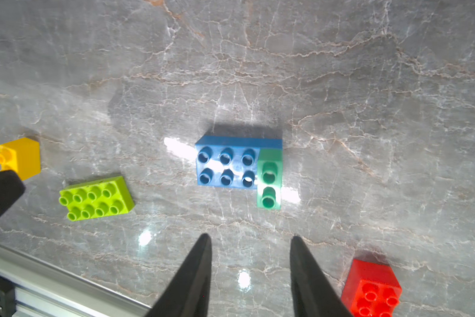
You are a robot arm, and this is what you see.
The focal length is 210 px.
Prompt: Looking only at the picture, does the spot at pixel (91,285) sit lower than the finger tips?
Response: Yes.

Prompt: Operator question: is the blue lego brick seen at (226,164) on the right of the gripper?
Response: No

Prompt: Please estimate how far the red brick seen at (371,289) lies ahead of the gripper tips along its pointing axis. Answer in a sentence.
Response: Looking down the gripper's axis, the fingertips are behind the red brick seen at (371,289) by 3 cm.

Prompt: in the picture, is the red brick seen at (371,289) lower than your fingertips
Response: Yes.

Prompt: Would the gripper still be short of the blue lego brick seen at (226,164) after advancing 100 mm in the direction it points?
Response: No

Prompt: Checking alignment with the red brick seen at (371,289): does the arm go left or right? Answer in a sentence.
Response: Horizontally, the red brick seen at (371,289) is offset from the gripper to the right.

